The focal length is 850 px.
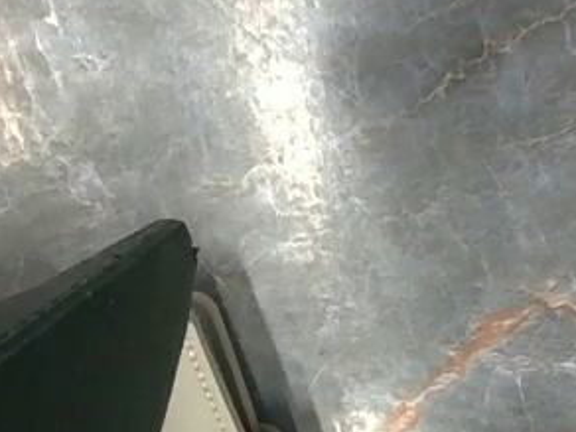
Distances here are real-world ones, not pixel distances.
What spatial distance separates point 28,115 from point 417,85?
94 millimetres

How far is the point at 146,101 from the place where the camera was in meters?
0.202

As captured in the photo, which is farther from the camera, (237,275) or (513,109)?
(237,275)

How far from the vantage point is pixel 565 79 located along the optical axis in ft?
0.555

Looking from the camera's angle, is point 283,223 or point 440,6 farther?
point 283,223

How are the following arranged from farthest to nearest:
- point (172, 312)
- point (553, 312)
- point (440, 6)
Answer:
point (553, 312) → point (440, 6) → point (172, 312)

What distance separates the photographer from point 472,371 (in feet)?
0.686

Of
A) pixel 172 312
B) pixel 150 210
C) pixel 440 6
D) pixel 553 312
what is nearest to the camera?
pixel 172 312

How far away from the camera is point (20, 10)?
20.1 cm

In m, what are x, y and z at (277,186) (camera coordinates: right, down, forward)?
(-0.002, -0.007, 0.202)

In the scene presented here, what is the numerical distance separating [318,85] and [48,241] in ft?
0.280

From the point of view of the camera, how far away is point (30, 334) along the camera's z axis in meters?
0.101

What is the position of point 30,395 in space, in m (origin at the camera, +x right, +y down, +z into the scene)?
(-0.027, 0.019, 0.100)

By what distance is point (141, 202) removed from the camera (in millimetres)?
216

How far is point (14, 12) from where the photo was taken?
7.96 inches

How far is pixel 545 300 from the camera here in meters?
0.194

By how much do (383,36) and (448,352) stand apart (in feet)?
0.262

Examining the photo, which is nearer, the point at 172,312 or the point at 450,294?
the point at 172,312

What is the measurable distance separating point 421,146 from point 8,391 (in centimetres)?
11.2

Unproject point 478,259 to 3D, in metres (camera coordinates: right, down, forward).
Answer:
(0.044, 0.010, 0.195)

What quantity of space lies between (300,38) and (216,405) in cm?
9.0

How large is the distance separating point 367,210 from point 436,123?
27 millimetres

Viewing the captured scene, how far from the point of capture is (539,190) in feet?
0.598
